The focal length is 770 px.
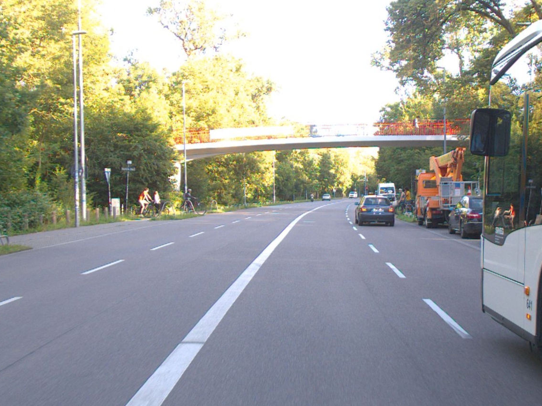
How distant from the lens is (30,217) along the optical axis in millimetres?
31755

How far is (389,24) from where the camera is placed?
4104cm

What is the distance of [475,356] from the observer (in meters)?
7.22

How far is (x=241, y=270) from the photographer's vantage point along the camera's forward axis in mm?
14982

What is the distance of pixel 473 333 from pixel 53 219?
2997 centimetres

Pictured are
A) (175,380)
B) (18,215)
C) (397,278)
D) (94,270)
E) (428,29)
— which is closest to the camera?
(175,380)

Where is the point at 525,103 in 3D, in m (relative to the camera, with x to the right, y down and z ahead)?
(2.43, -0.91, 7.21)

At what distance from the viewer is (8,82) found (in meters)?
18.3

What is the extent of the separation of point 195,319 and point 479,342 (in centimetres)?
335

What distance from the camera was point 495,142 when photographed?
24.7ft

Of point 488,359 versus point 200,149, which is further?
point 200,149

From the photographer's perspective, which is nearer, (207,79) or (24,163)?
(24,163)

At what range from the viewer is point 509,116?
7292 mm

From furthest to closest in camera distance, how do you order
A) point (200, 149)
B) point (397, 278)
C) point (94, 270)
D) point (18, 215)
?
point (200, 149) → point (18, 215) → point (94, 270) → point (397, 278)

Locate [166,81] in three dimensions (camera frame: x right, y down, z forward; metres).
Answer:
(-10.45, -11.68, 77.64)

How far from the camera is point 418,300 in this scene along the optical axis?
35.7 ft

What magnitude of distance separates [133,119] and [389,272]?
45.7m

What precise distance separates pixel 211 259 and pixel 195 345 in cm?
945

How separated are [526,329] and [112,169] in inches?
2109

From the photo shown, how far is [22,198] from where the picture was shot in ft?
106

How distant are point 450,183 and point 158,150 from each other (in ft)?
93.8

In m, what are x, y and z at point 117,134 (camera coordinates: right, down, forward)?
(-11.56, -4.92, 58.92)

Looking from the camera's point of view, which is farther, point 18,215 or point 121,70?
point 121,70
